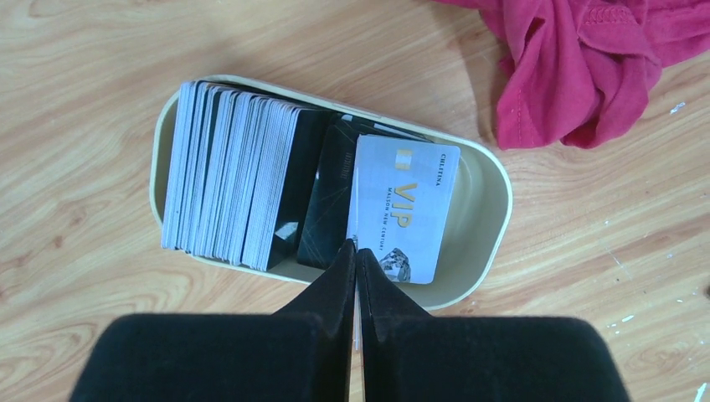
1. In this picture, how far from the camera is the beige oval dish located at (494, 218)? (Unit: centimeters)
20.4
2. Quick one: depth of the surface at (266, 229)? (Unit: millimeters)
183
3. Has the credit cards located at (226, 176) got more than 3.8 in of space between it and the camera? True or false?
true
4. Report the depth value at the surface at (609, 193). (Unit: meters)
0.238
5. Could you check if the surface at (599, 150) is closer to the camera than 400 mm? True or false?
true
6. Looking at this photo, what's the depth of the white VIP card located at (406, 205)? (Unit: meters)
0.207
